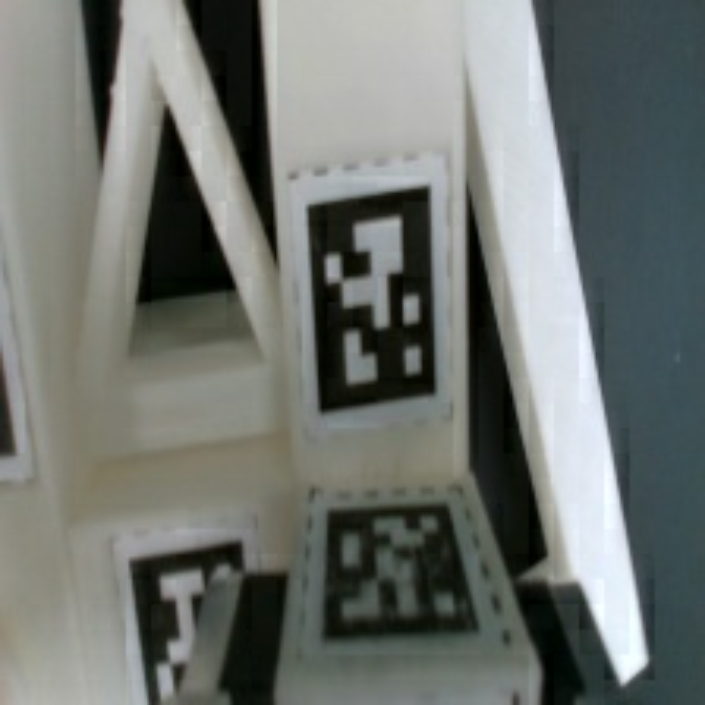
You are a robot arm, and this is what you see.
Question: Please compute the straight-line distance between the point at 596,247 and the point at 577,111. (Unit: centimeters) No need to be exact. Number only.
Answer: 3

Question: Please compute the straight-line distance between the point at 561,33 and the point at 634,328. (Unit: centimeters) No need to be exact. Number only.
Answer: 6

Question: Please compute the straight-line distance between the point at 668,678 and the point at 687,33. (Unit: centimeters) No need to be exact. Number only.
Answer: 14

